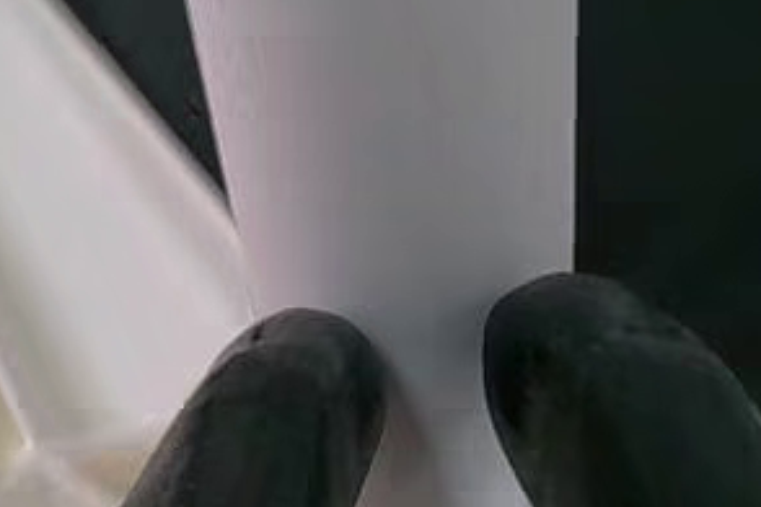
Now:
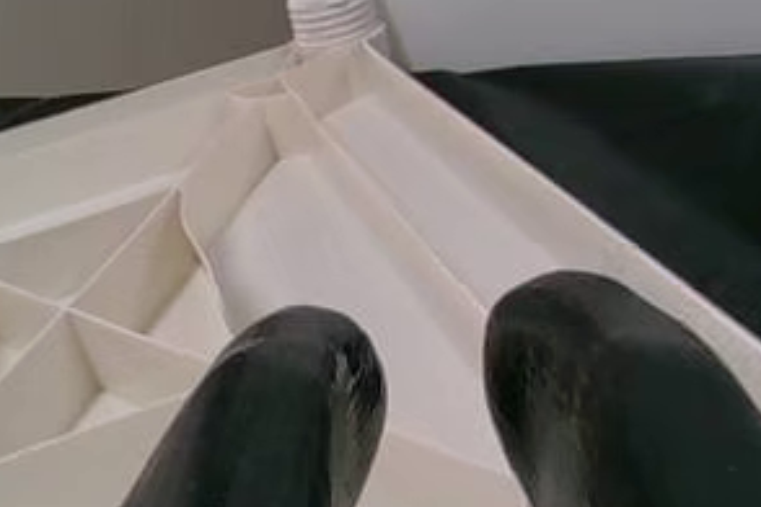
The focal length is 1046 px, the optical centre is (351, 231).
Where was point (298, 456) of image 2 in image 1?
on the gripper
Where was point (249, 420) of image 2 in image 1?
on the gripper
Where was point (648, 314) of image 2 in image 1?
on the gripper
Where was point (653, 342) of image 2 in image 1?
on the gripper
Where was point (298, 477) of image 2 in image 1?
on the gripper
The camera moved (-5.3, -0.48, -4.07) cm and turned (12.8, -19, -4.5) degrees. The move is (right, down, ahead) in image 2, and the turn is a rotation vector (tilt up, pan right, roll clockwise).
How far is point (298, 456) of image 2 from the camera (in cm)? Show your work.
Match in image 1: it moves with the camera, so can't triangulate
Estimated depth ≈ 7.0 cm
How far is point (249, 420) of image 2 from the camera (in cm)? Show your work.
Match in image 1: it moves with the camera, so can't triangulate
Estimated depth ≈ 7.2 cm
